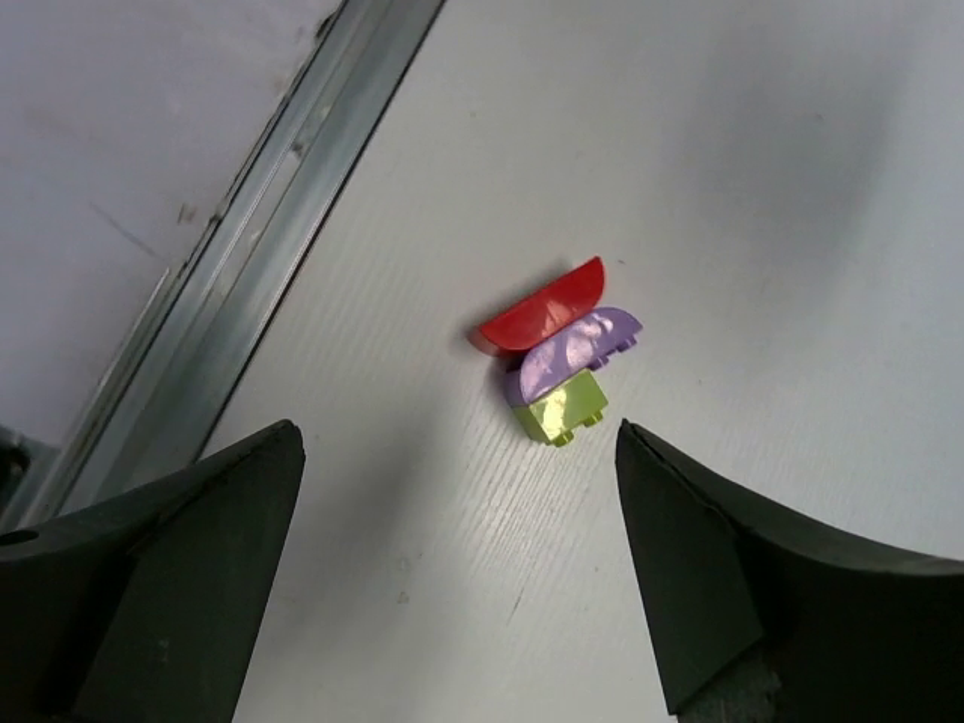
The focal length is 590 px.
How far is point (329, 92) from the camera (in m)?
0.279
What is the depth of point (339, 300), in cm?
27.0
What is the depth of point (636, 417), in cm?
29.0
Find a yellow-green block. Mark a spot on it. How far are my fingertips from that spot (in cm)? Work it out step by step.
Where the fingertips would meet: at (457, 436), depth ≈ 14.9 cm
Yellow-green block: at (574, 405), depth ≈ 25.3 cm
Forward = object depth - fingertip depth = 25.3 - 14.9 = 10.4 cm
Right of the fingertips ≈ 4.6 cm
Down from the fingertips ≈ -0.1 cm
Total distance = sqrt(forward^2 + right^2 + down^2) = sqrt(10.4^2 + 4.6^2 + (-0.1)^2) = 11.4 cm
